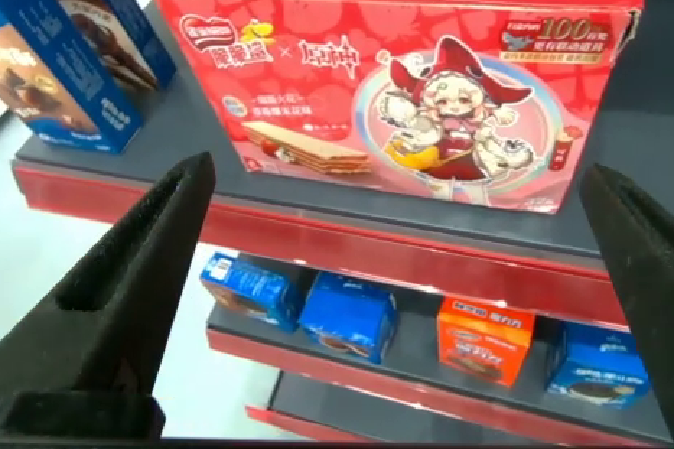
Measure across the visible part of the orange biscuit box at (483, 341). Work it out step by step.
Physical size ≈ 10.3 cm
Edges: (437, 331), (527, 351)
Apparent size = √((527 - 437)² + (351 - 331)²) = 92 px
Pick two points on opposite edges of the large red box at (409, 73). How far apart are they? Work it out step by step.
Physical size ≈ 22.3 cm
Edges: (197, 73), (608, 73)
Apparent size = 608 - 197 = 411 px
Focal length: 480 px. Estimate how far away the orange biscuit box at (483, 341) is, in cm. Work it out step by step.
Depth = focal length · physical size / apparent size = 480 · 10.3 / 92 = 53.7 cm
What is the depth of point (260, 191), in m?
0.35
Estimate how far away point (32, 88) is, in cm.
35.1
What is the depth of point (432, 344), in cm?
69.3
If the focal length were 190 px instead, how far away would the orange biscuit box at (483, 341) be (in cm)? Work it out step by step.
Depth = focal length · physical size / apparent size = 190 · 10.3 / 92 = 21.3 cm
